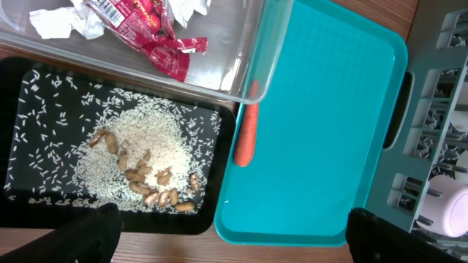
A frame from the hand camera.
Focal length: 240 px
the orange carrot at (244,152) offset from fingertips along pointing direction = 9 inches.
the orange carrot at (244,152) left or right of hand = Right.
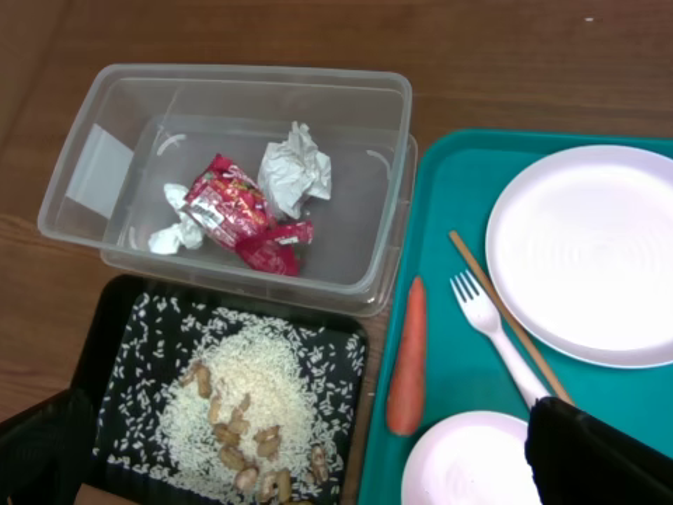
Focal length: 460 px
the black tray at (110,477) offset from fingertips along pointing direction = 9 inches.
the white fork at (477,307) left or right of hand = Right.
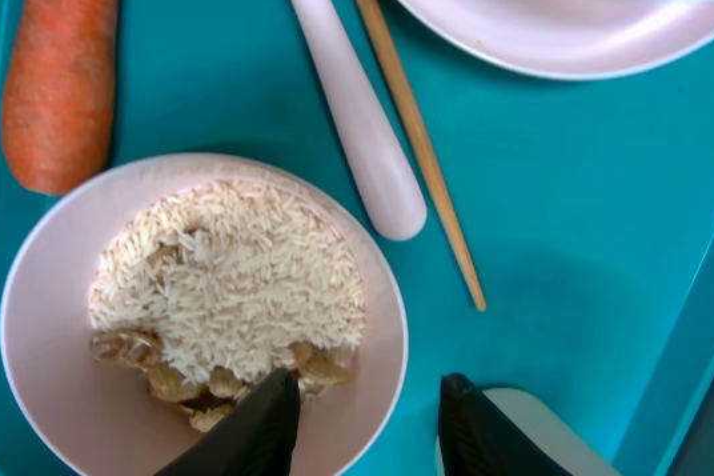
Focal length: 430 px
the pale-pink plate at (577,38) offset from fingertips along pointing direction = 4 inches.
the pale-pink plate at (577,38) left or right of hand = Right.
